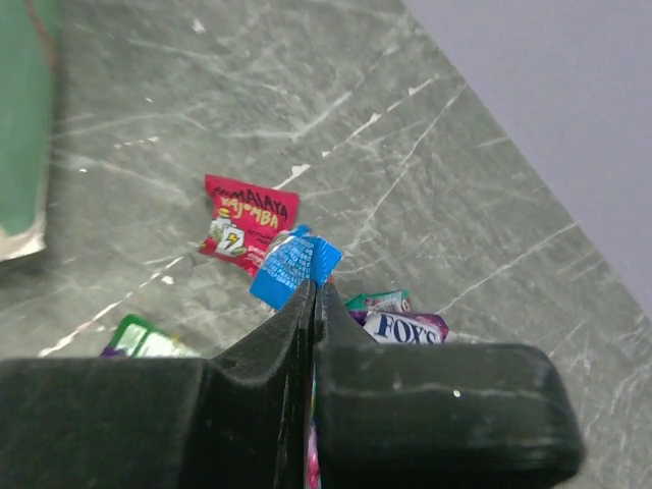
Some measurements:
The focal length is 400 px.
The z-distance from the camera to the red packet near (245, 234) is 33.9 centimetres.
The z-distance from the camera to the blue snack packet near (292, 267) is 16.9 centimetres.
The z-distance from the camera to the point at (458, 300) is 44.0 centimetres.
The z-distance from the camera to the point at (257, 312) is 35.3 centimetres.
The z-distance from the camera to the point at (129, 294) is 31.9 centimetres.
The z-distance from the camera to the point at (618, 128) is 44.8 centimetres.
